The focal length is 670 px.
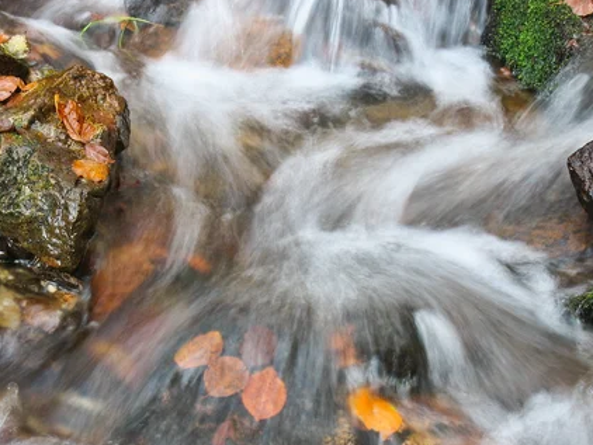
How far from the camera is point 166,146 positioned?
439 cm

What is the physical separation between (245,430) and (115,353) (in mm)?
790

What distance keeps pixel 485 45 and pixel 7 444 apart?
14.6ft

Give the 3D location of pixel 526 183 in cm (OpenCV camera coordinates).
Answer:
(141, -24, 419)

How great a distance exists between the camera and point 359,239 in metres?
4.02

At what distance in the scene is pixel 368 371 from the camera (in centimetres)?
313

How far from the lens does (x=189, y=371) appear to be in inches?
124

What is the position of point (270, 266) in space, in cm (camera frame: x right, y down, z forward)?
(-15, 25, 376)

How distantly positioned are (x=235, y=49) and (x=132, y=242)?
226 centimetres

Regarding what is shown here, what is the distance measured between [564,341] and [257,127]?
2470 millimetres

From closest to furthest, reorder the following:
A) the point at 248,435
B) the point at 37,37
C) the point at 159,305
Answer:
the point at 248,435 → the point at 159,305 → the point at 37,37

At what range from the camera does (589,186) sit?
360cm

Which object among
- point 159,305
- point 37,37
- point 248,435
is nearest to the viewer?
point 248,435

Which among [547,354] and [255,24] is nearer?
[547,354]

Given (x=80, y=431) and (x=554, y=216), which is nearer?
(x=80, y=431)

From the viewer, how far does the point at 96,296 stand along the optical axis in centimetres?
346

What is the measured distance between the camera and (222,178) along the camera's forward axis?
431cm

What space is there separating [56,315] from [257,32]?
3046 mm

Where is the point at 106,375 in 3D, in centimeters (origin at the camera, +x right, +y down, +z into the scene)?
(-91, 73, 316)

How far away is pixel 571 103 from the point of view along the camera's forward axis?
472cm

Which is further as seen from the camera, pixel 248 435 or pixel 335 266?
pixel 335 266

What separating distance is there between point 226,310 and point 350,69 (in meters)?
2.64

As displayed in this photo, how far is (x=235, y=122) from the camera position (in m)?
4.76
